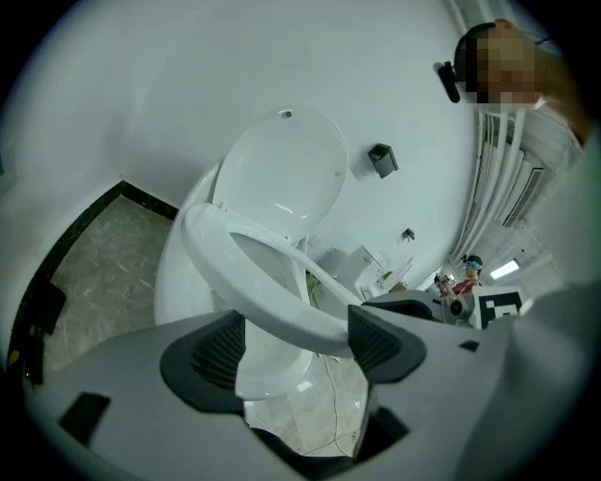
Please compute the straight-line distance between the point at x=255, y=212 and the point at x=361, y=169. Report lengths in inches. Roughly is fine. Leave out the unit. 29
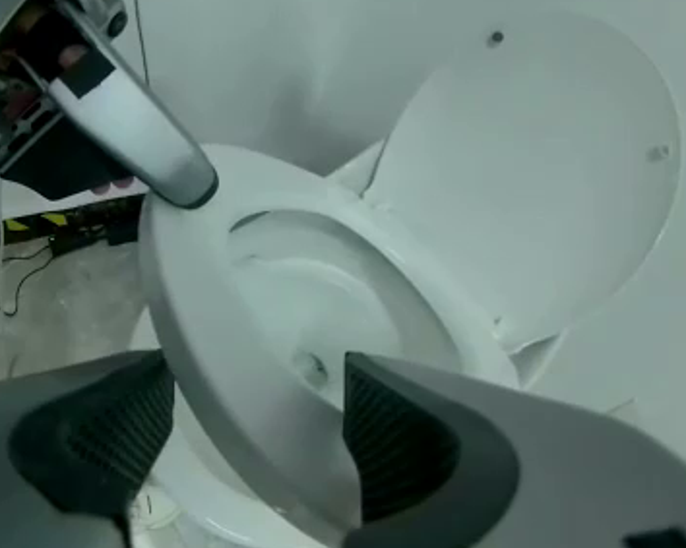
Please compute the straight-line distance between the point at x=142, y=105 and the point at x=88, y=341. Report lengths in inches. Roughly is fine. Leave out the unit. 28
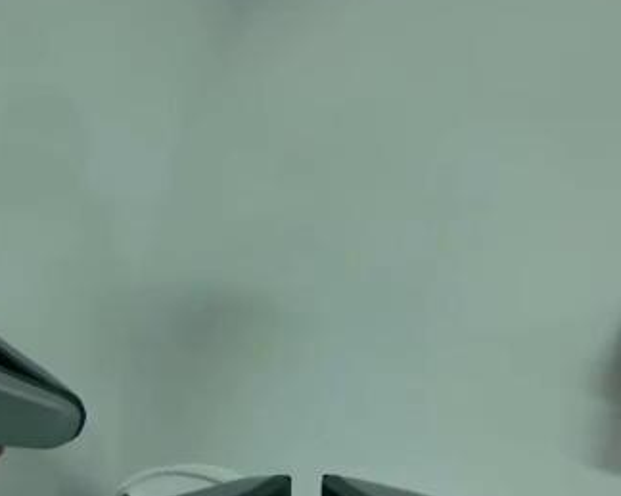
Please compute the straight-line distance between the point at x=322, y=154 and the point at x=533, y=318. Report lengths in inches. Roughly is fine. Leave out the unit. 19
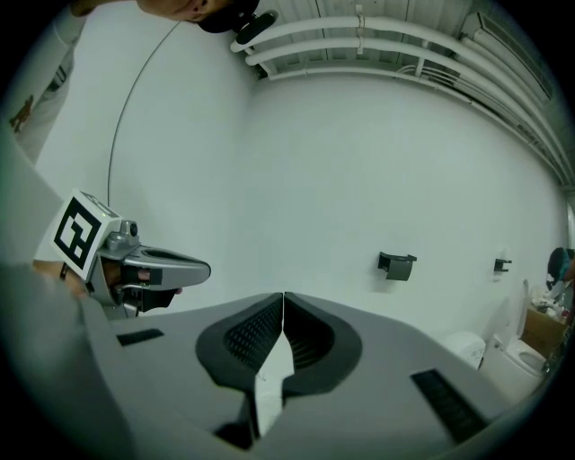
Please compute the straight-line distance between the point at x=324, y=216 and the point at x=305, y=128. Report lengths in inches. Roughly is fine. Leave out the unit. 25
